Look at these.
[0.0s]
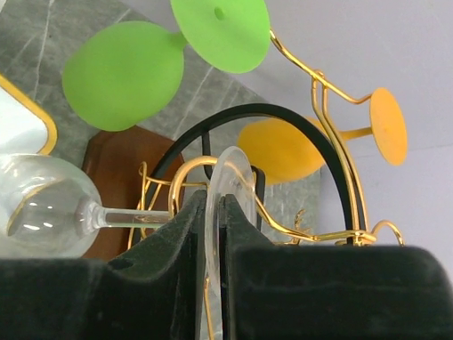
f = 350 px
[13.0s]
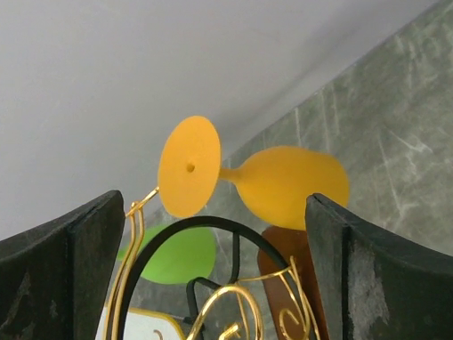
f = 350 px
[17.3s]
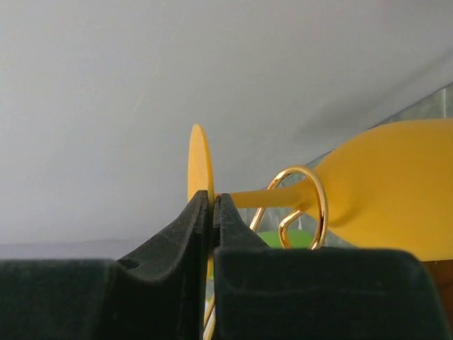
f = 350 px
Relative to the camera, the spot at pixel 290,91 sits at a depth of 35.8 centimeters.
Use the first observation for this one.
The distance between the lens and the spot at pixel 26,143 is 24.3 centimeters.
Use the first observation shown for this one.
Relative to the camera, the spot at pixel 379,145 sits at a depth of 31.0 centimeters.
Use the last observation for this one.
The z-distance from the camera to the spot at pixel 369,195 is 16.6 centimeters.
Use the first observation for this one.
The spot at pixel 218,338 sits 49.6 centimeters from the camera.
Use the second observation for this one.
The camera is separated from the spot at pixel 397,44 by 42.1 centimeters.
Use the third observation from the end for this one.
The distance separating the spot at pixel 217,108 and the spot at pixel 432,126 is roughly 36.5 centimeters.
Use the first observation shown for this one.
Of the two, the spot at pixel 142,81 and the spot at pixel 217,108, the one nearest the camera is the spot at pixel 142,81.
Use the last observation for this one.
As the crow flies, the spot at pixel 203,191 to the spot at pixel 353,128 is 36.2 centimeters.
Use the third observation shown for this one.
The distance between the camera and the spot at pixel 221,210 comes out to 11.6 centimeters.
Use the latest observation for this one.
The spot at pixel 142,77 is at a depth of 30.3 centimeters.
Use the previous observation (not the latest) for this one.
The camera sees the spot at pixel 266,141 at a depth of 55.2 centimeters.
